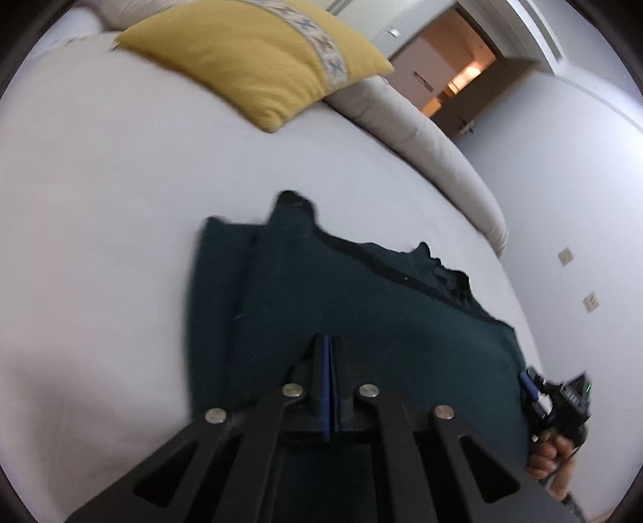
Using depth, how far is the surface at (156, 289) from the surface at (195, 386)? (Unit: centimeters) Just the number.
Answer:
4.7
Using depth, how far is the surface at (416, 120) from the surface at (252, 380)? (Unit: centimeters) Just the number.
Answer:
68.1
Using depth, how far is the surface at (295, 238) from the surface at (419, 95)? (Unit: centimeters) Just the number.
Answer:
371.3
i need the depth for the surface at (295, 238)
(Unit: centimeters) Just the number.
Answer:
15.1
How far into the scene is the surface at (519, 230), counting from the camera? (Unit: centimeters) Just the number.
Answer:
121.0
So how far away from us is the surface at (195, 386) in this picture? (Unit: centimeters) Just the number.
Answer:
8.1
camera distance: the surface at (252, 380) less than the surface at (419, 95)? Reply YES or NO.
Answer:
YES
